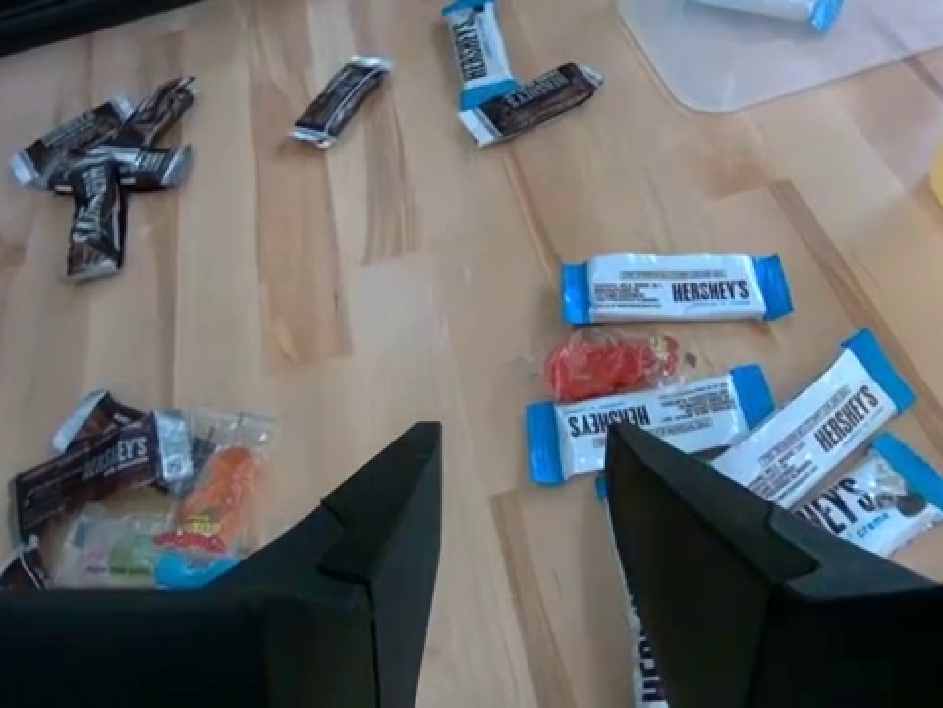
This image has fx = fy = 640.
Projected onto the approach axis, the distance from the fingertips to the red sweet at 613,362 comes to 0.134 m.
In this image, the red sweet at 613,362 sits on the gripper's right.
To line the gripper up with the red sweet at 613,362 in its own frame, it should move 0.040 m right and 0.035 m down.
